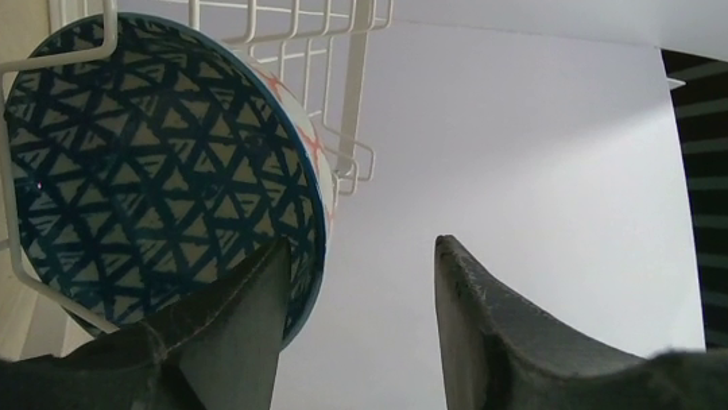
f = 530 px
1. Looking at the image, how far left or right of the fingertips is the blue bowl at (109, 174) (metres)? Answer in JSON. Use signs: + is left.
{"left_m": 0.090}
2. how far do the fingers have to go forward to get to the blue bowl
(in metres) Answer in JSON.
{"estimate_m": 0.038}
